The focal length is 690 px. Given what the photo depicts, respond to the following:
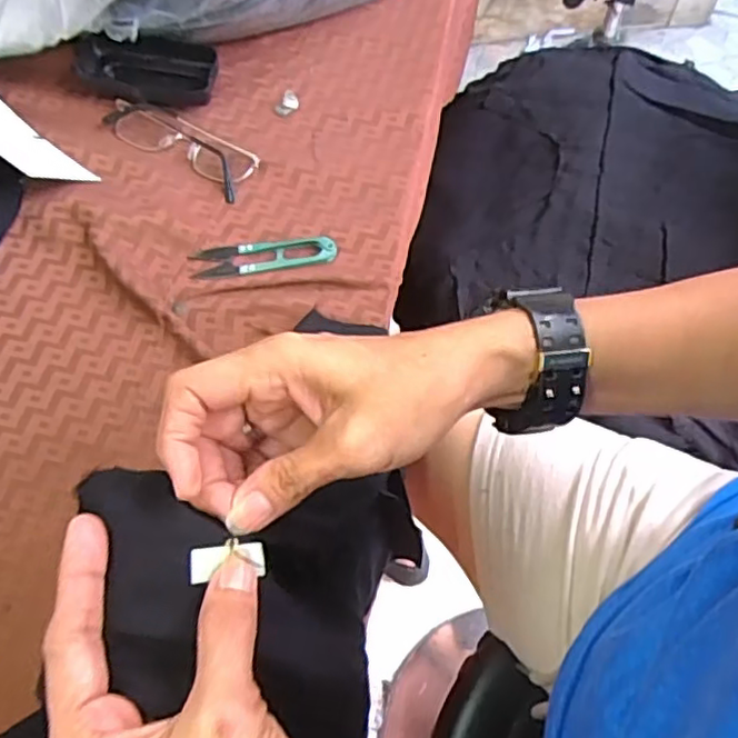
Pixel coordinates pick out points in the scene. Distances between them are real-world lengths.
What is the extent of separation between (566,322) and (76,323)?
0.331 m

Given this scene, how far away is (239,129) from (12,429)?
0.922ft

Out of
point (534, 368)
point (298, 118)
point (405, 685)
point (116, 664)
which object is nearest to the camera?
point (116, 664)

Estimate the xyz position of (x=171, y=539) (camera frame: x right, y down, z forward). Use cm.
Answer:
(-7.8, 6.7, 27.0)

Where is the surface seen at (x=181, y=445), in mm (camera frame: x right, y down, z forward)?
(-73, 30, 268)

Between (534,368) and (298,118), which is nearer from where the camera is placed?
(534,368)

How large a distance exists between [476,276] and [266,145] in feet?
0.692

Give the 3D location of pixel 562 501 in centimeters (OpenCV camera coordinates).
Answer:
(14.0, 9.6, 49.7)

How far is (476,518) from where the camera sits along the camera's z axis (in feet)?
1.717

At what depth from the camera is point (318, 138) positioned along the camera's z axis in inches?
21.26

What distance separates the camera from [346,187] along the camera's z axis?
51.8cm

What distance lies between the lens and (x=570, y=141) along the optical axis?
65.3 cm

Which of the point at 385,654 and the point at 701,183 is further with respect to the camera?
the point at 385,654

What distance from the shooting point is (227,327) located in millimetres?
465

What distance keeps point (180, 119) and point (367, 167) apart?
14.7 cm

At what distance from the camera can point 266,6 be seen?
52.7 centimetres

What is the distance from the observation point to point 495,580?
0.517 metres

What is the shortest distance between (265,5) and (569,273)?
327mm

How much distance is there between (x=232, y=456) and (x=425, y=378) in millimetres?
97

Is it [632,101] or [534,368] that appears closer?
[534,368]

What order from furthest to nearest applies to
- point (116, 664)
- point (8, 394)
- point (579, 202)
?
point (579, 202), point (8, 394), point (116, 664)

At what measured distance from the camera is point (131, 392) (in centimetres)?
44.4

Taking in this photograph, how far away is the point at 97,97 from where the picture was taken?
0.555 meters
